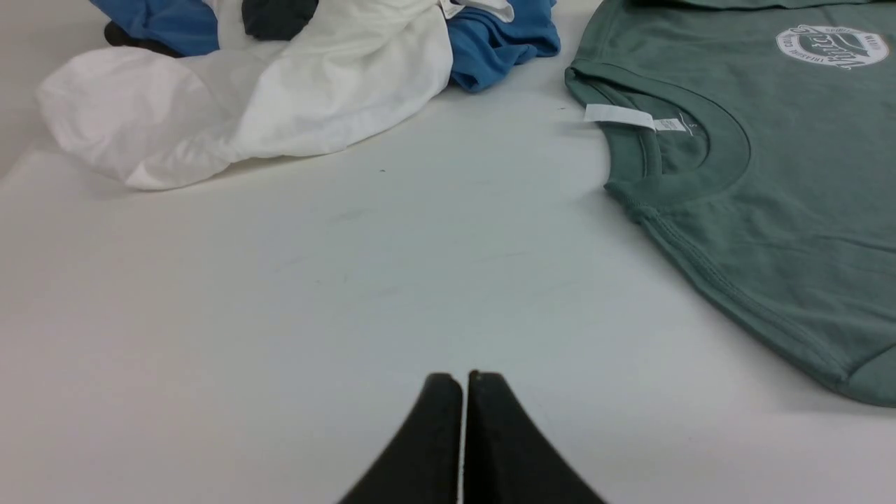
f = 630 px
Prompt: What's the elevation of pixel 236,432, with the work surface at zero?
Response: Its height is 0 millimeters.

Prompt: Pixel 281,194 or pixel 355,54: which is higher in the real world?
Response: Pixel 355,54 is higher.

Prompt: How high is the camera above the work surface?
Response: It's 224 millimeters up.

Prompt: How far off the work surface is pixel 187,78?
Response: It's 16 millimeters up.

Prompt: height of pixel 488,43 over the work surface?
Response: Its height is 21 millimeters.

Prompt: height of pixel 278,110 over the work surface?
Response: Its height is 26 millimeters.

